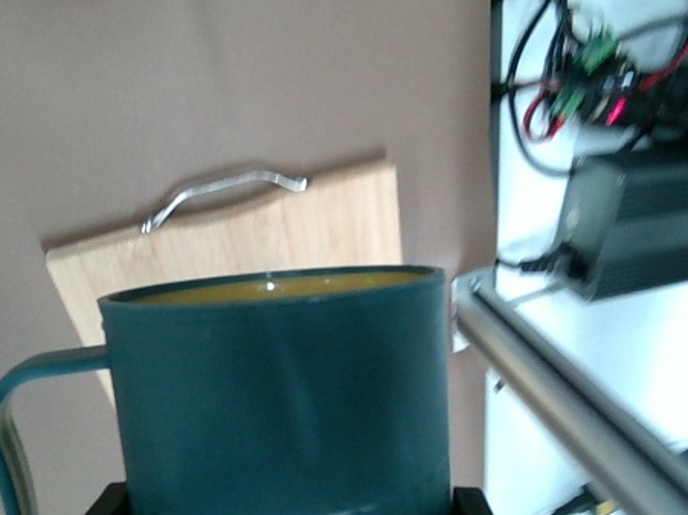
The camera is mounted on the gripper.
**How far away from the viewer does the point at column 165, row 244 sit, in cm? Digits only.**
38.4

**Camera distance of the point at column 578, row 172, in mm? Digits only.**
503

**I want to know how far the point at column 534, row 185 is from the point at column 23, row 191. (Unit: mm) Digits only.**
384

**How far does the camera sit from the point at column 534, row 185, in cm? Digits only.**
50.4

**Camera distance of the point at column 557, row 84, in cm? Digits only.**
44.4

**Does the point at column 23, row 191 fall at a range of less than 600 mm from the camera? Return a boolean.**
true

